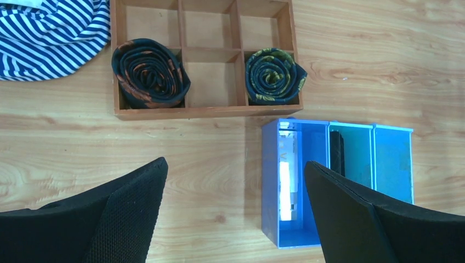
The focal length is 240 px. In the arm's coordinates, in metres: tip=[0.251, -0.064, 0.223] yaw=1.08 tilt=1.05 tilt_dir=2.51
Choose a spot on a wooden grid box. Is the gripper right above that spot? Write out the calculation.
Wooden grid box: pixel (214, 31)
Where the gripper would land: (202, 167)
Error right in the picture ≈ 0.007 m
Error up in the picture ≈ 0.218 m
Picture right, in the arm's axes = (cos(yaw), sin(yaw)) = (cos(1.08), sin(1.08)) = (0.471, 0.882)
Picture up, in the arm's axes = (-sin(yaw), cos(yaw)) = (-0.882, 0.471)
Move = error right · picture right + error up · picture up = 0.007 · (0.471, 0.882) + 0.218 · (-0.882, 0.471) = (-0.189, 0.109) m
Goal = tip + move = (0.251, -0.064) + (-0.189, 0.109) = (0.062, 0.045) m
Distance to move = √((-0.189)² + 0.109²) = 0.218 m
Lined up (within 0.02 m)? 0.218 ≥ 0.02, so no
